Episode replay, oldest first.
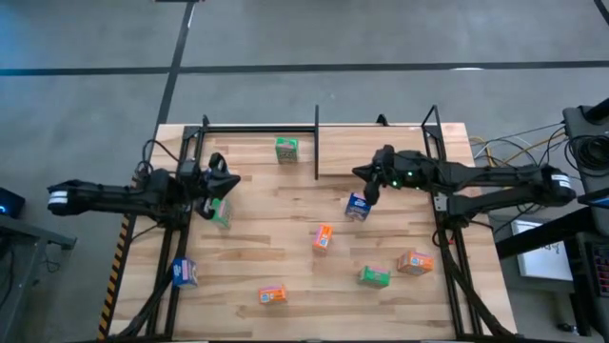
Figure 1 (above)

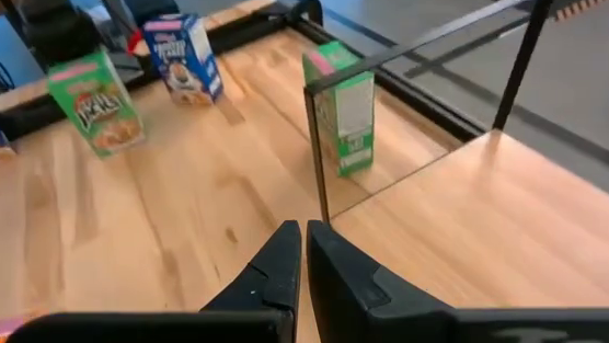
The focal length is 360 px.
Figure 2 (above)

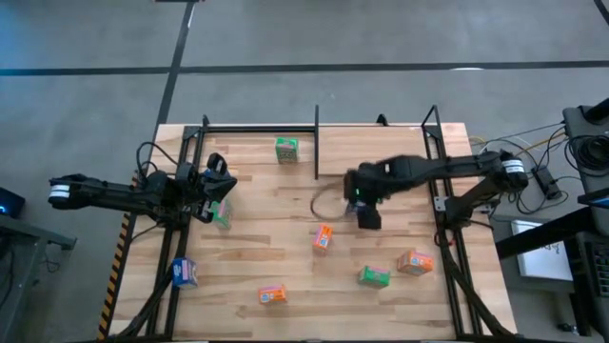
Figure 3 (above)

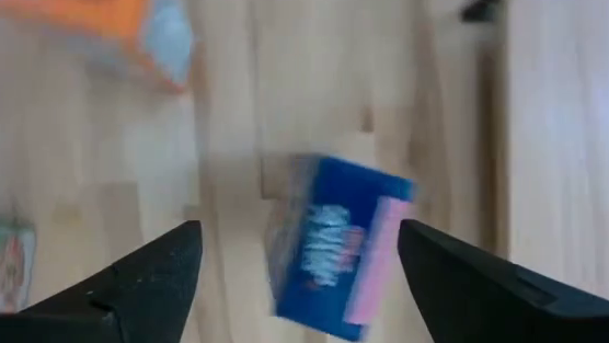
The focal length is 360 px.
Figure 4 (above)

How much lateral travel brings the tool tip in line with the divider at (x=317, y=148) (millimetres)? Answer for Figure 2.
18mm right
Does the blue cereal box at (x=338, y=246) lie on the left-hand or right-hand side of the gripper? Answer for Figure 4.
right
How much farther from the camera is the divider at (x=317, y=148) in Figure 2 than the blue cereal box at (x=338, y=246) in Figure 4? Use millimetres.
96mm
